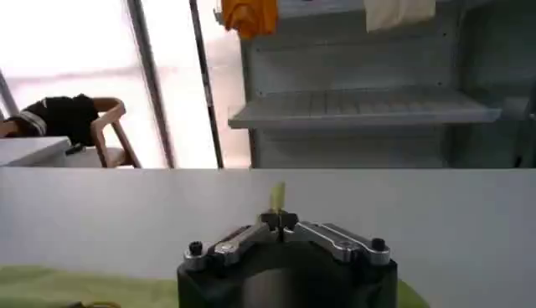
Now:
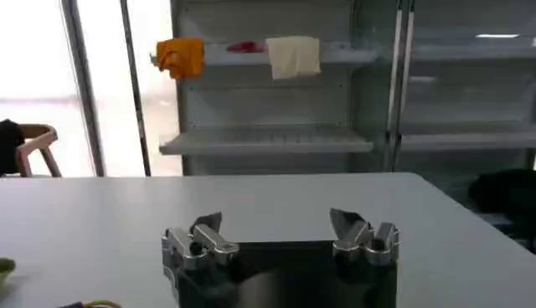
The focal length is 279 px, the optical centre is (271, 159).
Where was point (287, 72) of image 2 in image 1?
[389, 19]
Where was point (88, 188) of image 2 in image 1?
[163, 187]
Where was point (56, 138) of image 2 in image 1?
[125, 111]
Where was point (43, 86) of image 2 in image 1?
[108, 58]
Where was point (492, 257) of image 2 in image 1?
out of view
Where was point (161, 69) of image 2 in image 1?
[227, 29]
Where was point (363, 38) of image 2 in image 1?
out of view
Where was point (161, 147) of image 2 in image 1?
[229, 121]
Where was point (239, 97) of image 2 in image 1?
[313, 57]
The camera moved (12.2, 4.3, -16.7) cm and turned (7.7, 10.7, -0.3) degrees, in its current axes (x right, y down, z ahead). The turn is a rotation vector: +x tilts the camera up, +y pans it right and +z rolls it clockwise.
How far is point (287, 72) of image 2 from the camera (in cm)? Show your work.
Same point in image 1: (389, 19)
Lens distortion: small
Without the rotation = (389, 19) rotated by (-7.7, -10.7, 0.3) degrees = (327, 70)
Parallax in x = 327 - 287 = 40 px
Pixels from centre = 327 - 271 = 56 px
Depth = (focal length · move right - pixels from centre · move ahead) / parallax = (279 · 12.2 - 56 · (-16.7)) / 40 = (3403.8 - (-935.2)) / 40 = 4339 / 40 = 108.5 cm
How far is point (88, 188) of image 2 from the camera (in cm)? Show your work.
Same point in image 1: (163, 187)
Lens distortion: small
Without the rotation = (163, 187) rotated by (-7.7, -10.7, 0.3) degrees = (94, 230)
Parallax in y = 230 - 188 = 42 px
Pixels from centre = 230 - 159 = 71 px
Depth = (focal length · move down - pixels from centre · move ahead) / parallax = (279 · 4.3 - 71 · (-16.7)) / 42 = (1199.7 - (-1185.7)) / 42 = 2385.4 / 42 = 56.8 cm
